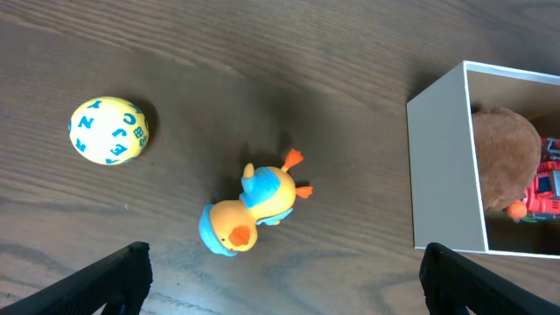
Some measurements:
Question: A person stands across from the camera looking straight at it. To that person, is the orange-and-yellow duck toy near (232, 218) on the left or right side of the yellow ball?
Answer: left

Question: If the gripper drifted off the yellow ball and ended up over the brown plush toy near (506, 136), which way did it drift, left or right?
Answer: right

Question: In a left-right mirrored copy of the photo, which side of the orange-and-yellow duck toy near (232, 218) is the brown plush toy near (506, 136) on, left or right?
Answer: left

